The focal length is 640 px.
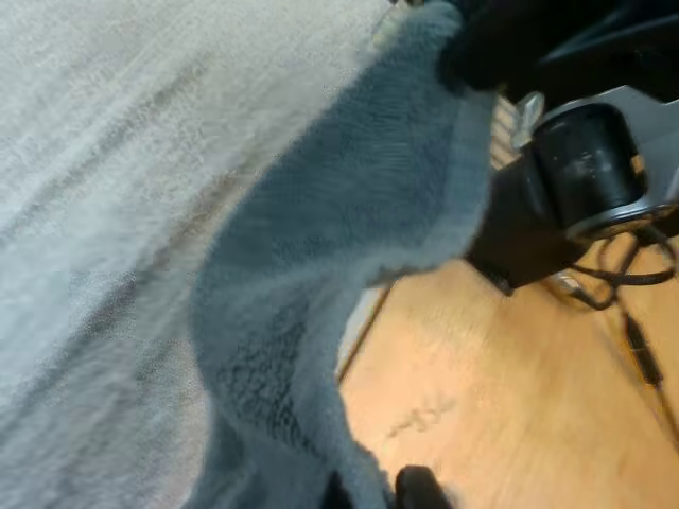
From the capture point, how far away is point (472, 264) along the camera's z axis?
50.7cm

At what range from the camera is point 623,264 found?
59.5 cm

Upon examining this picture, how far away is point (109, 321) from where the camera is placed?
0.369 m

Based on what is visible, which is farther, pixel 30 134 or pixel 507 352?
pixel 507 352

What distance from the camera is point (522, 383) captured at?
19.81 inches

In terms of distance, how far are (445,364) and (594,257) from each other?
0.199m

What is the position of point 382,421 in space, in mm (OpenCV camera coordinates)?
(18, 106, 438)

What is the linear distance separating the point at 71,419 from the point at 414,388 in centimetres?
22.1

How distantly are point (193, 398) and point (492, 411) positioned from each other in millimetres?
224

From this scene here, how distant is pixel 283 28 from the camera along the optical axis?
0.481 m

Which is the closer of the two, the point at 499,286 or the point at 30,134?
the point at 30,134

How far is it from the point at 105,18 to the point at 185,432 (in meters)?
0.264

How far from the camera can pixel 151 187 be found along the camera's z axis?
40.1 cm

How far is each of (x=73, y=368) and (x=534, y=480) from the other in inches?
13.01

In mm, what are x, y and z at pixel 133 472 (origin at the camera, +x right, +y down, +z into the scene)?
(-121, 113, 355)

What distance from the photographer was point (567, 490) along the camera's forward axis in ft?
1.626

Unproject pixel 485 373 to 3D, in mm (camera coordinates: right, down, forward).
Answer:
(98, 82, 488)

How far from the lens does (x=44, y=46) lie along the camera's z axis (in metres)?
0.392

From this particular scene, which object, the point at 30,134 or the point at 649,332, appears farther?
the point at 649,332

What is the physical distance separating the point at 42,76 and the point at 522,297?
1.235ft

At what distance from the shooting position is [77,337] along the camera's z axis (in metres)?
0.359
